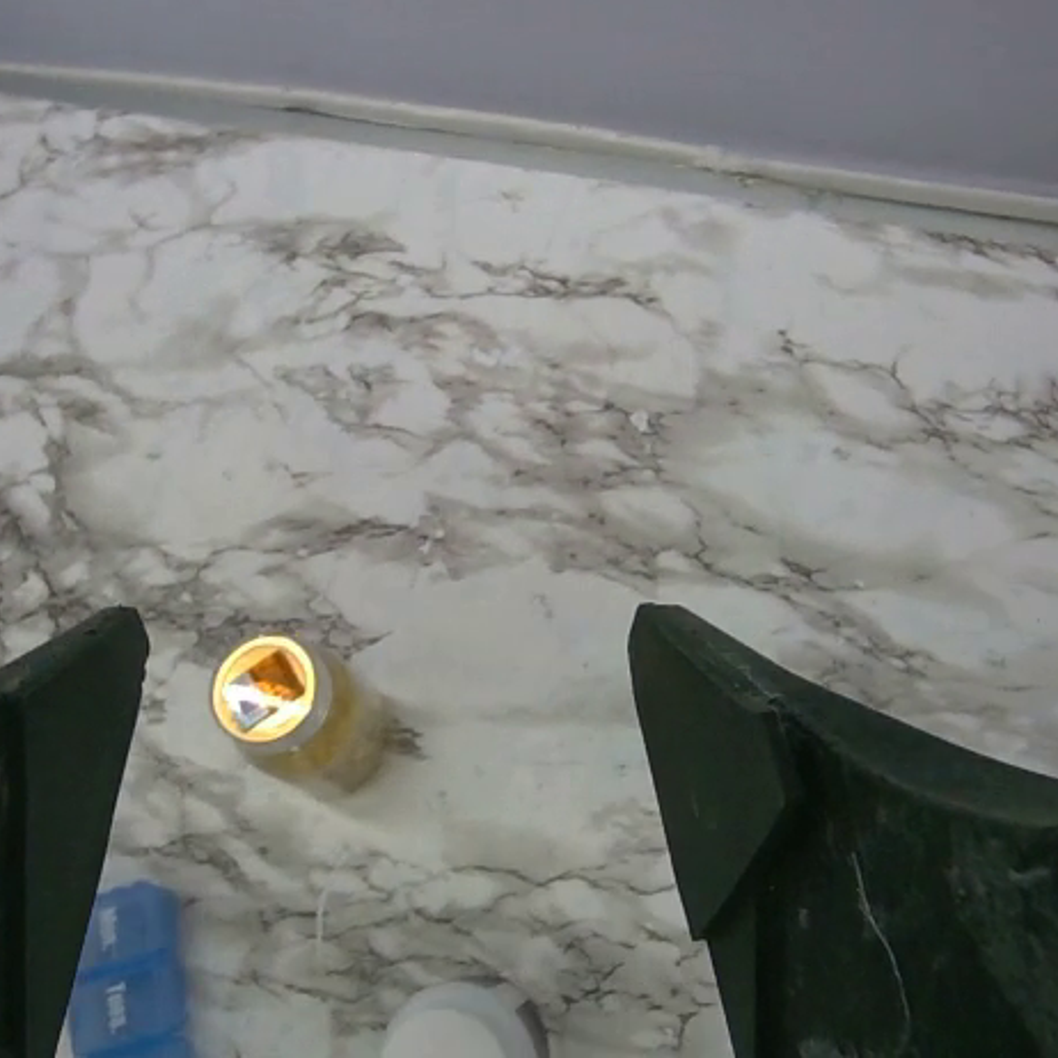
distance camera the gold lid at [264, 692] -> Maybe 12.0in.
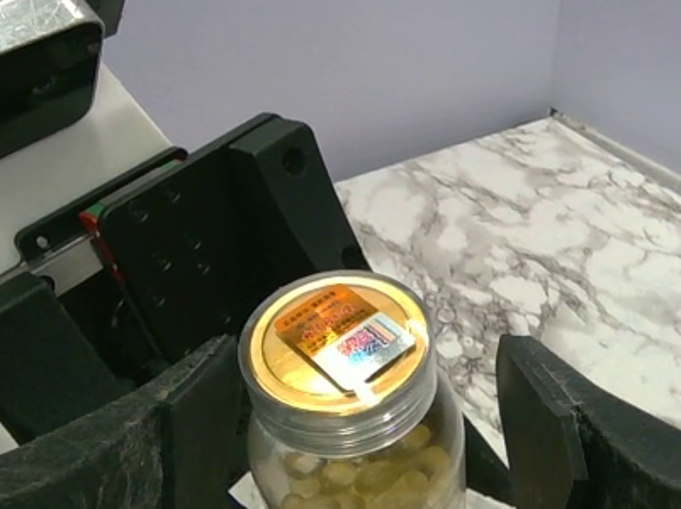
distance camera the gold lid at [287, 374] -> Maybe 5.0in.
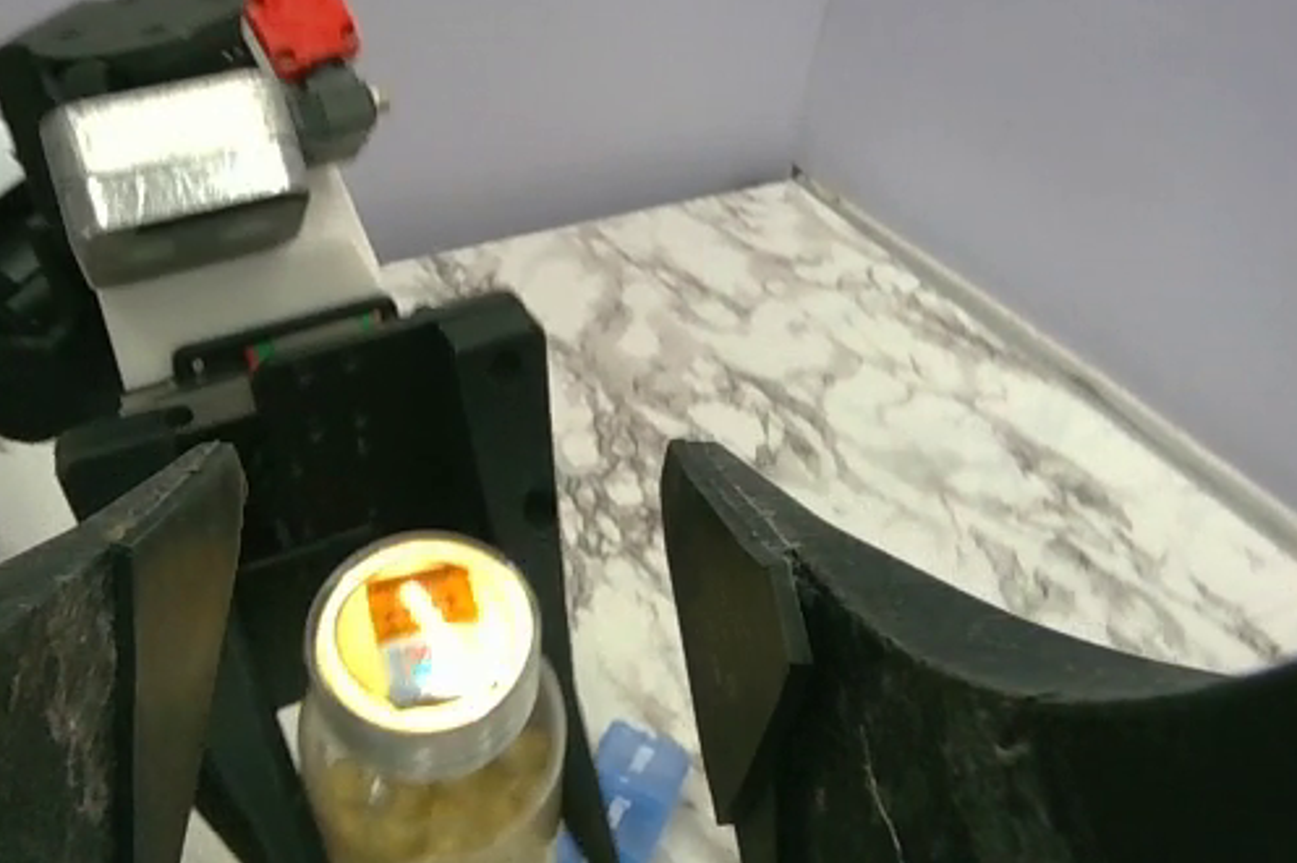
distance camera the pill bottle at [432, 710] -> Maybe 6.4in.
